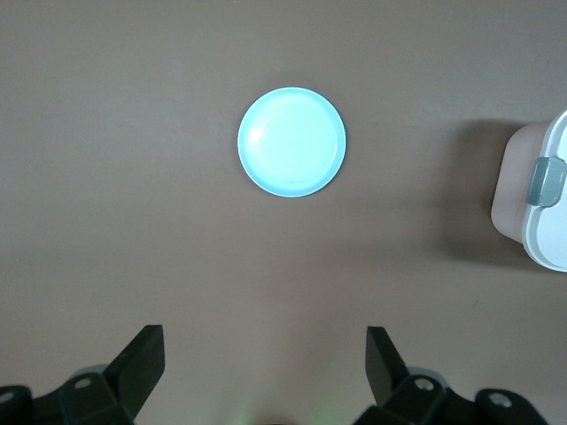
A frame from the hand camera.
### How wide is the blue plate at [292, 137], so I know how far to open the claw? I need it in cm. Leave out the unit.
18.4

